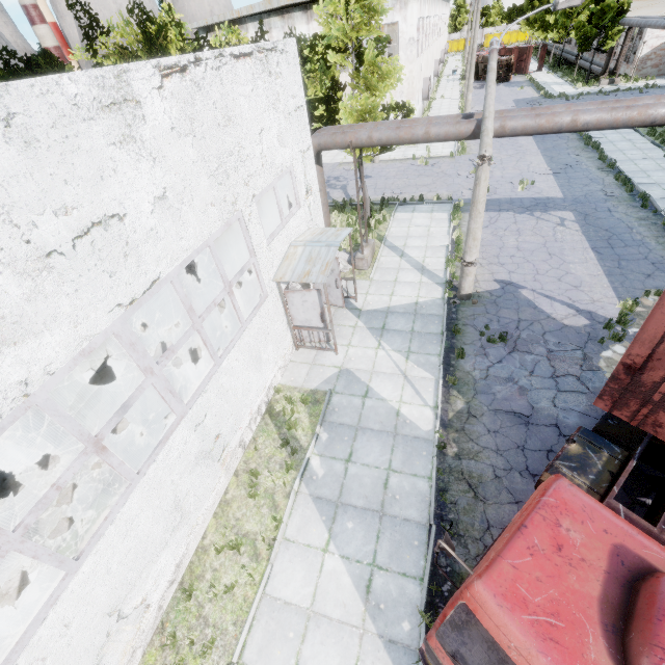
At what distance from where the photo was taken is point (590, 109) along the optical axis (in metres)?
9.42

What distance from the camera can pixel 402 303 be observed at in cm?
1265

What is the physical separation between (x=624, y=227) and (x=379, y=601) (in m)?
17.5

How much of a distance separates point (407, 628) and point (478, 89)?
55983 millimetres

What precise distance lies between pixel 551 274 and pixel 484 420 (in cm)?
755

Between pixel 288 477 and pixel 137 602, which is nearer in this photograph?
pixel 137 602

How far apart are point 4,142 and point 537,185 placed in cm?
2261

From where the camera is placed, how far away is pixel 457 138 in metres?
10.6

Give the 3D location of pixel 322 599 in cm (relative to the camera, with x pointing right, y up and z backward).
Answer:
(-19, -508, -634)

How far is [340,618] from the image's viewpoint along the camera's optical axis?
6.09 meters

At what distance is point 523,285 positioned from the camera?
493 inches

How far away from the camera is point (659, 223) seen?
14391mm

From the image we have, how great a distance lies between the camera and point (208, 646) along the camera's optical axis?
6047mm

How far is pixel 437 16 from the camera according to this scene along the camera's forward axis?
4622 centimetres

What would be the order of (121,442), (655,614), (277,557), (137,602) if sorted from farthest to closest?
(121,442)
(277,557)
(137,602)
(655,614)

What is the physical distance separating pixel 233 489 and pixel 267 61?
34.8 feet

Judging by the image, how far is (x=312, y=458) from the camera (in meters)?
8.48

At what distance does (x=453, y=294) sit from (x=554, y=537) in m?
10.1

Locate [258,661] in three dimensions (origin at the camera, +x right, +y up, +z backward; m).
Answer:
(-1.30, -5.75, -5.81)

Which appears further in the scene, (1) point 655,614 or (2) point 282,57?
(2) point 282,57

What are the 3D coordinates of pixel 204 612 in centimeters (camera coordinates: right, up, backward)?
(-248, -541, -643)

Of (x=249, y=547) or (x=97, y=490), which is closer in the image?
(x=249, y=547)

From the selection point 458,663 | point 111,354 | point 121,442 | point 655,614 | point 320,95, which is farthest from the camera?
point 320,95
